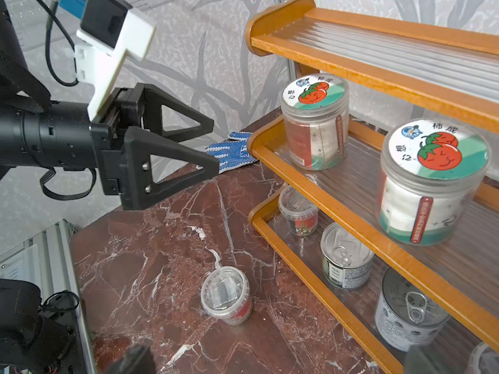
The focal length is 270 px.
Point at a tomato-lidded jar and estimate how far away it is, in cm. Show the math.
Location: (314, 99)
Edge pixels: (284, 128), (348, 116)
Size in the image = sqrt((348 - 284)^2 + (128 - 116)^2) = 65 px
Physical size ≈ 7.8 cm
Depth = focal length * physical size / size in the image = 270 * 7.8 / 65 = 32.4 cm
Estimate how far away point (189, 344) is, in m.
0.405
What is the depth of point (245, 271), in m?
0.466
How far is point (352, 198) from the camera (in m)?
0.324
